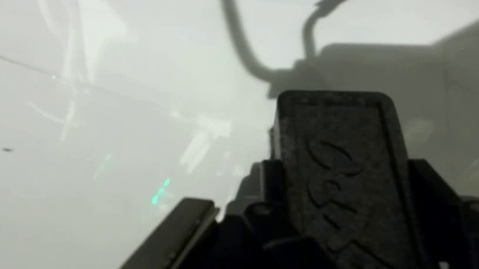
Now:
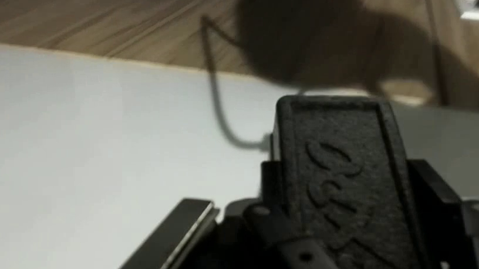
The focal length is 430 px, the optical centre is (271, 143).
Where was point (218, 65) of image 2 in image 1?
out of view
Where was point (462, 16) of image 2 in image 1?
out of view
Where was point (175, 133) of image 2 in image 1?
out of view
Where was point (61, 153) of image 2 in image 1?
out of view
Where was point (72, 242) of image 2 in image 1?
out of view
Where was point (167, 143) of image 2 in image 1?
out of view
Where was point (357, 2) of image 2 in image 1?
out of view
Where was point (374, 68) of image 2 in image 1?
out of view
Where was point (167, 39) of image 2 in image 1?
out of view
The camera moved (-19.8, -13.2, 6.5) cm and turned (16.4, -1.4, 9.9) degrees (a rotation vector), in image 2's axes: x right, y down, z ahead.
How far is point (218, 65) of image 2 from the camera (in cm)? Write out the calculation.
Match in image 1: out of view, so can't triangulate
Depth by eye ≈ 58.0 cm
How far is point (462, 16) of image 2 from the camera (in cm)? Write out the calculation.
Match in image 1: out of view, so can't triangulate
Depth by eye ≈ 80.7 cm
